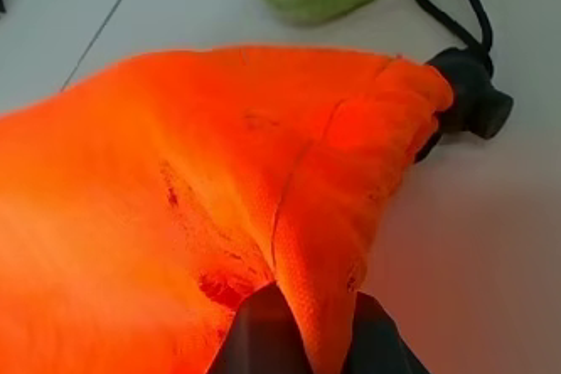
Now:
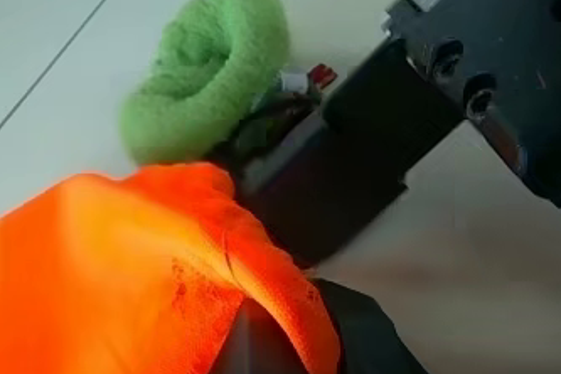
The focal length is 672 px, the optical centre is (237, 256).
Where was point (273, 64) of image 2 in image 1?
out of view
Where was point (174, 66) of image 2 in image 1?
out of view
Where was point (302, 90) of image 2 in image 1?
out of view
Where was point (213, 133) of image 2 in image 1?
out of view
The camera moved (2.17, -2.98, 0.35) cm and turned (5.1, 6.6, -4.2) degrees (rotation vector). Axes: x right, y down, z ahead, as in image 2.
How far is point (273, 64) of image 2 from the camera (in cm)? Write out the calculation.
In image 1: out of view, so can't triangulate
Depth by eye ≈ 19.2 cm
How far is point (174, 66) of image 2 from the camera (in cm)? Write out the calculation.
In image 1: out of view, so can't triangulate
Depth by eye ≈ 21.2 cm
